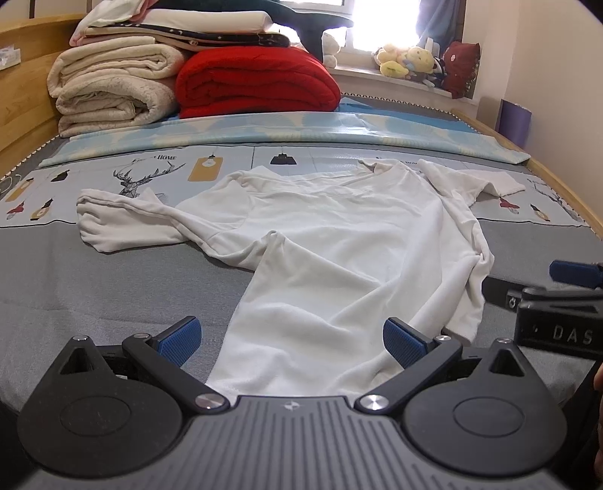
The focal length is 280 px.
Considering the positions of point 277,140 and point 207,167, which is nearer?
point 207,167

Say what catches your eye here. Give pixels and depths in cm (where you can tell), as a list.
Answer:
- red folded quilt (256, 81): 80.6 cm
- wooden-framed bed (45, 287)
- printed sheet (233, 166)
- rumpled white T-shirt (331, 241): 38.5 cm

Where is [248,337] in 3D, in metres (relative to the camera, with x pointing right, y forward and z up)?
(-0.047, 0.274, -0.087)

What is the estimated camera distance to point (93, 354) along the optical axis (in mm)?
69

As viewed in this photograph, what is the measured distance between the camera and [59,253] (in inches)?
13.64

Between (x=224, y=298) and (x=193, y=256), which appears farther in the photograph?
(x=193, y=256)

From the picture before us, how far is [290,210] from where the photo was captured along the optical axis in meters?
0.451

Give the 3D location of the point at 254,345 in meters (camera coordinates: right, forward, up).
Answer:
(-0.040, 0.267, -0.094)

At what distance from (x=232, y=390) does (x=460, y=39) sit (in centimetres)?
218.7

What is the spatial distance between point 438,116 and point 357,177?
1.037 meters

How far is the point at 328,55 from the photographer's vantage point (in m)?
1.221

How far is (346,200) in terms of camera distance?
0.488m

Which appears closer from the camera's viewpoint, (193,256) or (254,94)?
(193,256)

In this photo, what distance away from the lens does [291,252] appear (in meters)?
0.347

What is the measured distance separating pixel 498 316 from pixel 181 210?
0.512 meters

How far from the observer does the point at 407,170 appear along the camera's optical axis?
1.926 feet

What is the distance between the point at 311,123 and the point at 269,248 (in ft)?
2.069

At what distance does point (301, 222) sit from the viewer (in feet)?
1.382
